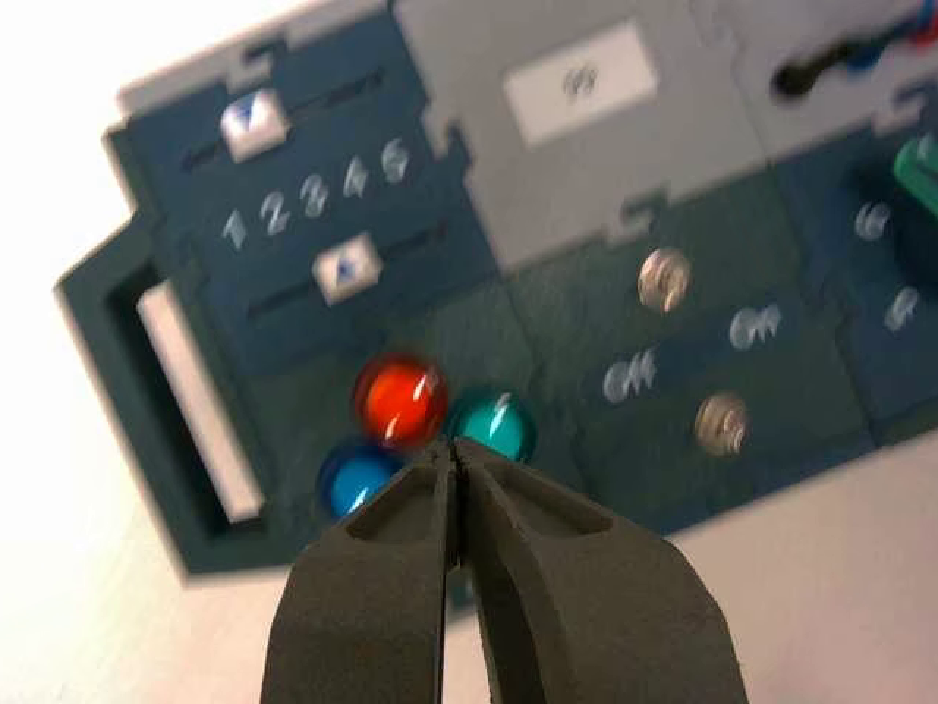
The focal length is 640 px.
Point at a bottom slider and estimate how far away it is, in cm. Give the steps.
Position in the image: (346, 269)
Edges: (319, 284), (378, 254)
Span in pixels = √((378 - 319)² + (284 - 254)²) = 66 px
Actual span ≈ 2.2 cm
Distance from the camera = focal length · actual span / span in pixels = 640 · 2.2 / 66 = 21.3 cm
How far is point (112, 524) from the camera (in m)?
0.228
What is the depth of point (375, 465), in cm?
21.5
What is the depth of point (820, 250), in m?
0.215
